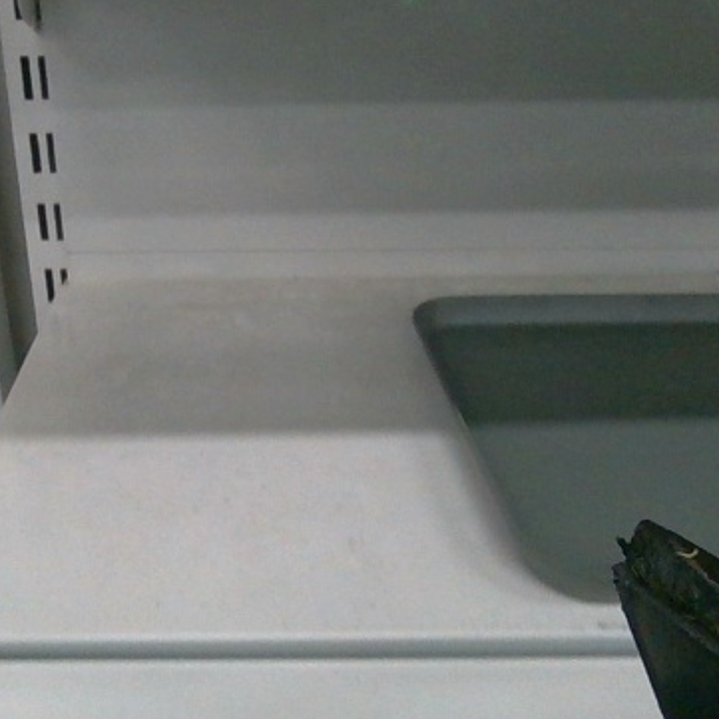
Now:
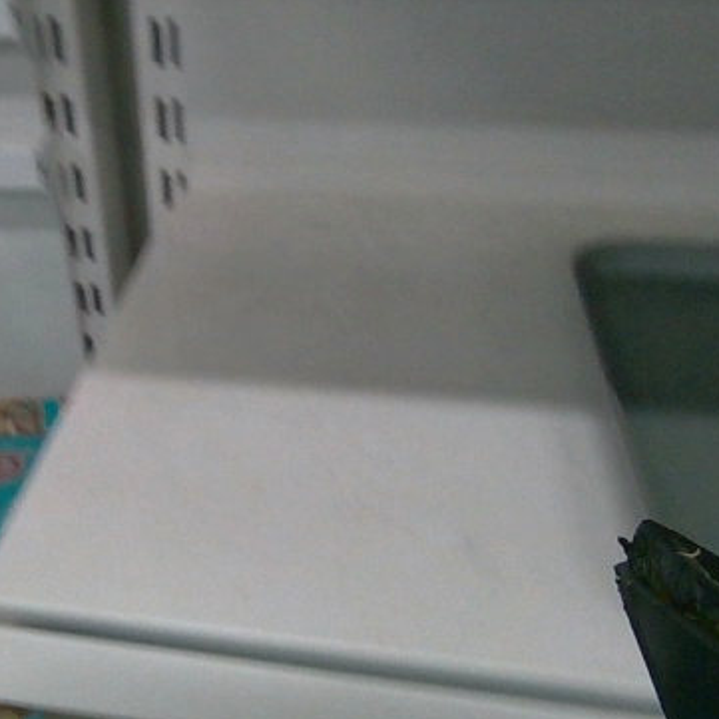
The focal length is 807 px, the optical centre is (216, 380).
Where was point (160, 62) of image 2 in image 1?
[39, 172]
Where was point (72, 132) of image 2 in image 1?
out of view
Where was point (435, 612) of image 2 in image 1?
[331, 598]
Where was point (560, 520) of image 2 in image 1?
[428, 516]
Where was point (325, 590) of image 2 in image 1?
[234, 592]
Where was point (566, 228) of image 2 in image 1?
[405, 296]
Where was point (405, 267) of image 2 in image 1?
[272, 335]
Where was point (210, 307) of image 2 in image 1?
[101, 378]
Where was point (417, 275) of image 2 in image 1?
[284, 340]
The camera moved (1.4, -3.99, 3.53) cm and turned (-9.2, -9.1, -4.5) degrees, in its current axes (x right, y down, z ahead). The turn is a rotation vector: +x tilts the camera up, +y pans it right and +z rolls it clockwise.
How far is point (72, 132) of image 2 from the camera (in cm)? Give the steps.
Same point in image 1: out of view, so can't triangulate
Depth by eye ≈ 55.0 cm
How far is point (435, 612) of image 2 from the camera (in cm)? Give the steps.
Same point in image 1: (331, 598)
Lens distortion: small
Without the rotation = (331, 598) rotated by (9.2, 9.1, 4.5) degrees = (448, 482)
Disparity in y = 482 - 612 = -130 px
Pixels from centre = 482 - 380 = 102 px
Depth = (focal length · move down - pixels from centre · move ahead) / disparity = (807 · (-3.99) - 102 · 3.53) / (-130) = (-3219.93 - 360.06) / (-130) = -3579.99 / (-130) = 27.5 cm
